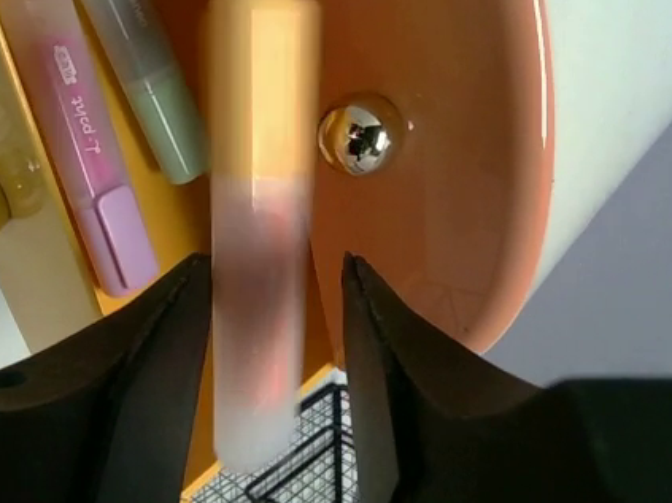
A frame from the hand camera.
What is the depth gap between the gripper fingertips and the pink highlighter at (78, 140), along the approach direction only (cm)? Round it. Number only.
6

Where does the green highlighter at (118, 13) sit, left or right, with respect to the gripper?
left

How much farther forward along the approach axis is the green highlighter at (118, 13) than the fingertips (cm)? Round it. Number only.
10

How far should the hand move laterally to line up with the pink highlighter at (78, 140) (cm)? Round it.
7 to the left

Tell me if the tool tip is pointed at the orange highlighter at (261, 124) with no more than 1.6 centimetres of miss. (yes/no)
no

